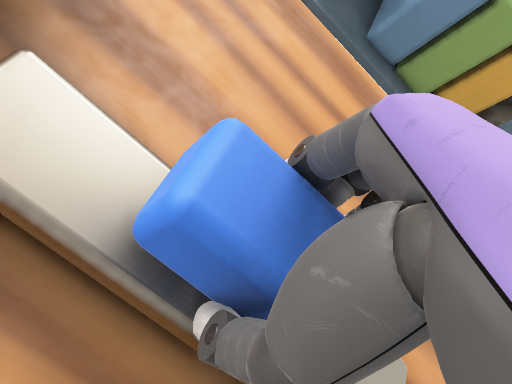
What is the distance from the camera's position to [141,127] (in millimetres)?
231

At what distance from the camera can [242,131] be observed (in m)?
0.148

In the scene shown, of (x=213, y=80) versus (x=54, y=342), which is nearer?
(x=54, y=342)

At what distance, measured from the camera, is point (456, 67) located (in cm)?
96.3

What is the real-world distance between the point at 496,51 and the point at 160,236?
995 millimetres

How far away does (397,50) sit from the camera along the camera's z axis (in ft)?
3.238

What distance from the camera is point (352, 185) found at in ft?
0.586

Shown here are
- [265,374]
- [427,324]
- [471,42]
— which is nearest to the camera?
[427,324]

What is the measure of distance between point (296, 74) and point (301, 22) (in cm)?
6.0

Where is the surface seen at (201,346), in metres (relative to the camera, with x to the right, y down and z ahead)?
(-0.017, 0.050, 0.136)

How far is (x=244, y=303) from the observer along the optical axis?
0.485ft

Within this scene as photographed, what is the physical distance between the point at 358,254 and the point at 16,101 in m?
0.149

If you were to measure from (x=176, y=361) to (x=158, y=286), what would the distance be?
0.154 ft

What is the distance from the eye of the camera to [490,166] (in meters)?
0.075

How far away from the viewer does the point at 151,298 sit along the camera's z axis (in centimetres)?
17.2

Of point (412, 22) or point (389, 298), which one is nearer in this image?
point (389, 298)

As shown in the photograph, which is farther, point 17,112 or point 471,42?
point 471,42

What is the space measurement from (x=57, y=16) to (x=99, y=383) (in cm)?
18.3

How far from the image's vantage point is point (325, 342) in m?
0.087

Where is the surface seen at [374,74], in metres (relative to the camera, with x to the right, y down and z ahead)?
(0.277, -0.275, 0.997)

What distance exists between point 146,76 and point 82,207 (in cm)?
10.7

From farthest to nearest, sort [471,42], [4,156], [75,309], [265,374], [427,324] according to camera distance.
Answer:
[471,42] > [75,309] > [4,156] > [265,374] > [427,324]

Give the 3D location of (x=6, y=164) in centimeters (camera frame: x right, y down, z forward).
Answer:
(-9.1, -1.0, 15.6)
